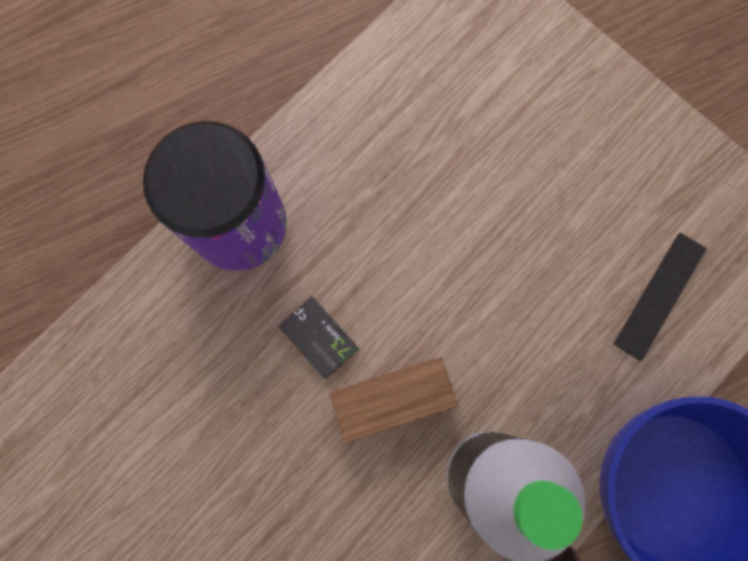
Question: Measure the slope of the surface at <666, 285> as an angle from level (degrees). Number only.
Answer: 0

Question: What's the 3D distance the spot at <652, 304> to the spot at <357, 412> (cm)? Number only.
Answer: 23.3

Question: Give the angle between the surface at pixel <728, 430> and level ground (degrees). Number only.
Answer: 73

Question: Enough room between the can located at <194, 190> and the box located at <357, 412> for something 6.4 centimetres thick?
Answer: Yes

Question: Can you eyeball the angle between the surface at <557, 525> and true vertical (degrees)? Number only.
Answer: 90

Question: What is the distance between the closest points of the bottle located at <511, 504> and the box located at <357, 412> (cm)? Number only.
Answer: 2.4

